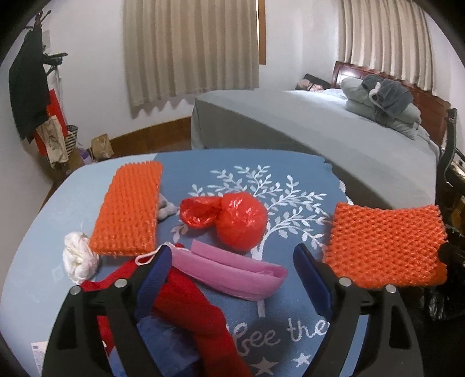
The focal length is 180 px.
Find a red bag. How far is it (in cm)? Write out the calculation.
Position in the image: (239, 217)
Edges: (194, 197), (264, 232)
Apparent size = sqrt((264 - 194)**2 + (232 - 197)**2) = 78 px
True size ~ 7.0 cm
Distance from the camera = focal length * true size / apparent size = 180 * 7.0 / 78 = 16.2 cm
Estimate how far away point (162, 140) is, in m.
1.85
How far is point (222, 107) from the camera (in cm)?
99.7
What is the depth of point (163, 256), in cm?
9.8
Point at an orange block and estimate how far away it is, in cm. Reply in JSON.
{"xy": [125, 228], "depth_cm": 13.6}
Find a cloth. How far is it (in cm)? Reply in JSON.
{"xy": [181, 304], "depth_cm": 10.8}
